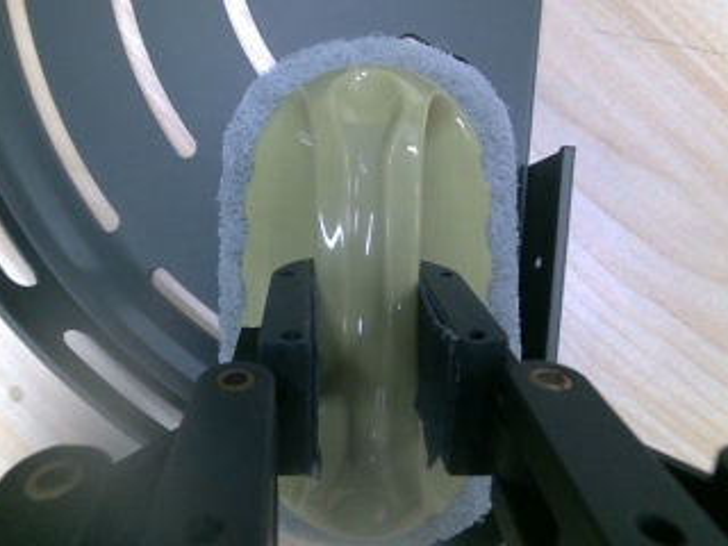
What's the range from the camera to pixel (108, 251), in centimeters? 17.7 cm
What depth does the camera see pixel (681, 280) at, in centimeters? 17.9 cm
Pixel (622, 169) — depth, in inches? 6.9 in
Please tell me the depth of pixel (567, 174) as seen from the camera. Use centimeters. 13.5 cm
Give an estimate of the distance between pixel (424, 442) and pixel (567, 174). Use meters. 0.082 m
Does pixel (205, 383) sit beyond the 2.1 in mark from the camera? yes
